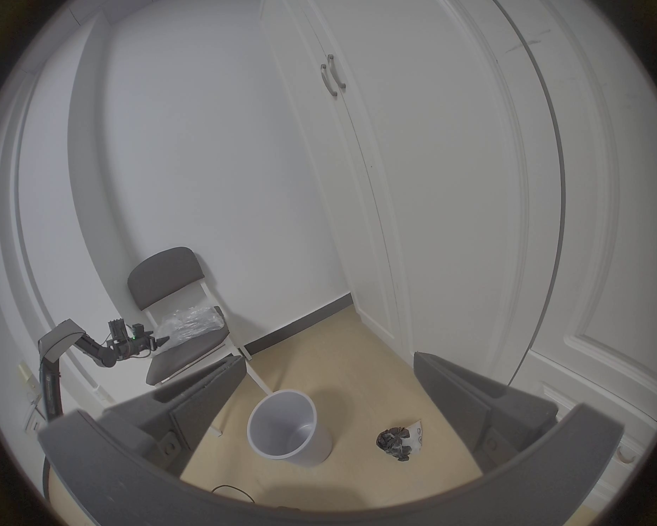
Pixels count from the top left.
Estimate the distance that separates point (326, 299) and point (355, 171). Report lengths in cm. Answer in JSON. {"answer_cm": 86.6}
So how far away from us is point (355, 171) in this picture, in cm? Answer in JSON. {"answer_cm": 48.8}
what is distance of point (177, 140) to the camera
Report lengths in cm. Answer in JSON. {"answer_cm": 65.1}
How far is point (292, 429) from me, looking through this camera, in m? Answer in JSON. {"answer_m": 0.546}
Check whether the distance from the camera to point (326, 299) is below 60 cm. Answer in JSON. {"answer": false}
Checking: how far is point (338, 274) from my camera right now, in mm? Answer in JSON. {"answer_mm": 1178}
